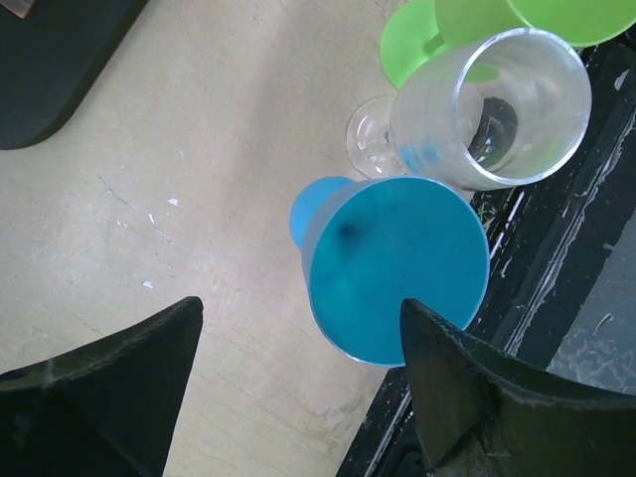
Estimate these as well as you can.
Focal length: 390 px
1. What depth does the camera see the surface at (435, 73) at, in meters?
It's roughly 0.162 meters from the lens.
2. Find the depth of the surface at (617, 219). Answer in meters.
Close to 0.359 meters.
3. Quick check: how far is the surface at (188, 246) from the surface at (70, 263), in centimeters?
My estimate is 9.2 centimeters.
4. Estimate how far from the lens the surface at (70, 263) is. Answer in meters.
Estimated at 0.302 meters.
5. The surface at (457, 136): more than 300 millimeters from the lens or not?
No
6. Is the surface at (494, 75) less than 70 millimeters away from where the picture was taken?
No
